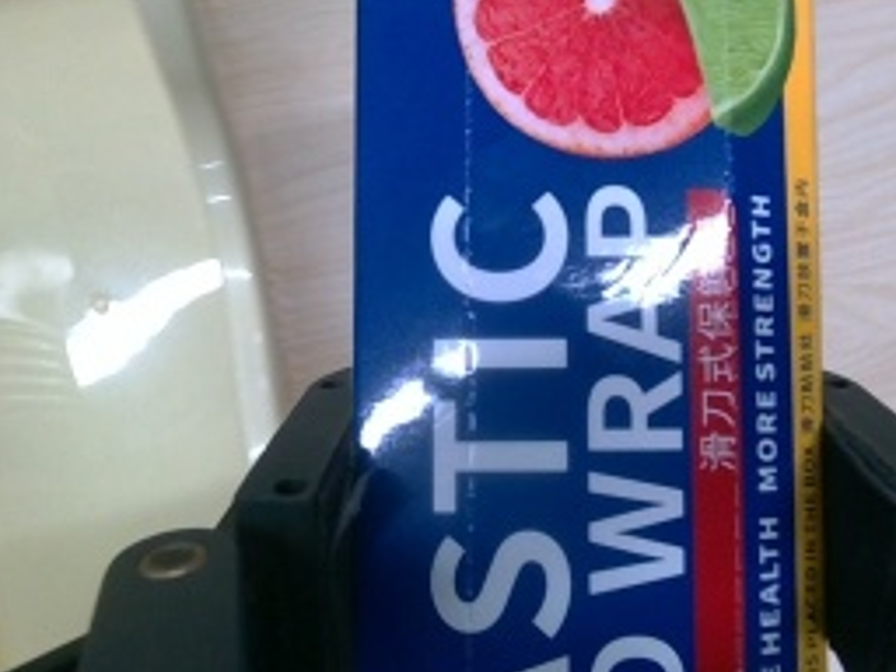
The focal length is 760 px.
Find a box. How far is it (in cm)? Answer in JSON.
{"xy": [582, 386], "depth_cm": 8.5}
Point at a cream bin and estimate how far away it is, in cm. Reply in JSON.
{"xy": [22, 341], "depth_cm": 32.3}
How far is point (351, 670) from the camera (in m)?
0.08
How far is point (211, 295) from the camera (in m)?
0.34
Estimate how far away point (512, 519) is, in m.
0.08
